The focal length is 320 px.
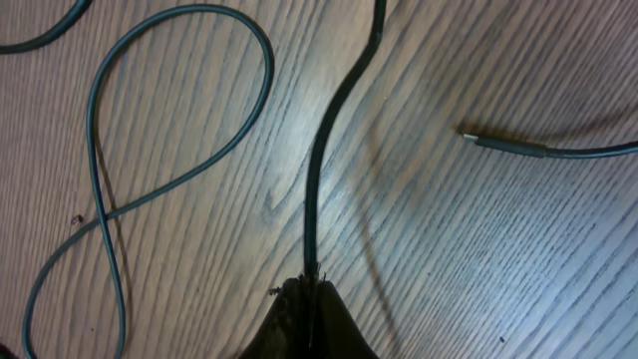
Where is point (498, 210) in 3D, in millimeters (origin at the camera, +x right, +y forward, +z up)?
(95, 167, -17)

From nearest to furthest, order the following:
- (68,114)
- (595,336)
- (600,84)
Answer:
(600,84) < (595,336) < (68,114)

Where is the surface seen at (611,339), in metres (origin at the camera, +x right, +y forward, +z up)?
(0.157, 0.170, -0.086)

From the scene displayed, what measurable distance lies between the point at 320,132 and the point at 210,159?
0.068 m

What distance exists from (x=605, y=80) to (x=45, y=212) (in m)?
0.342

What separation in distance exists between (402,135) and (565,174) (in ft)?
0.266

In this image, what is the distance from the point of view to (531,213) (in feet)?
0.539

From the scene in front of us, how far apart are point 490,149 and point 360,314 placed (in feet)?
0.395

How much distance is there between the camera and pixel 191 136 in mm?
192

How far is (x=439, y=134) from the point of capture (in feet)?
0.539

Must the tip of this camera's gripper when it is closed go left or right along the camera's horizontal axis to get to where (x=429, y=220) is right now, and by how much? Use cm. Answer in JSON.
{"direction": "right", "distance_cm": 6.2}

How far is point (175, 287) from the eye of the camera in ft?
0.722

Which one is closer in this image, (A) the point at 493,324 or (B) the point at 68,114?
(A) the point at 493,324

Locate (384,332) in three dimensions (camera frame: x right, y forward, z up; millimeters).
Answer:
(41, 196, -94)

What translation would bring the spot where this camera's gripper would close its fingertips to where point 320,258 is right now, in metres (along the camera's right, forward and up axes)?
(0.003, 0.099, -0.013)

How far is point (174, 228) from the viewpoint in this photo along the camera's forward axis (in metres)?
0.209

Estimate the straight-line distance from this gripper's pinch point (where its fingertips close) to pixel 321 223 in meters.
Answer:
0.094

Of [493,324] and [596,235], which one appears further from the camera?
[493,324]

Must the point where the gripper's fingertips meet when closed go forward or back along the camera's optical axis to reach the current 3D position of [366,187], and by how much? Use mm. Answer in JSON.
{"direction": "forward", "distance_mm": 83}

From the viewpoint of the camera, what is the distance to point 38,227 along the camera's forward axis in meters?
0.233

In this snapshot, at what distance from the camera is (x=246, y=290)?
20.9 centimetres

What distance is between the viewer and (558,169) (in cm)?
15.7

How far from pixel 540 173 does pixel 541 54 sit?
0.184 feet

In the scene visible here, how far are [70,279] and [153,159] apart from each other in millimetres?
125

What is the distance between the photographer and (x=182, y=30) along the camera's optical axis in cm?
17.9

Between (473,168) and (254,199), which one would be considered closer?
(473,168)

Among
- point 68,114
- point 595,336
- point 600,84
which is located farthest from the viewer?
point 68,114
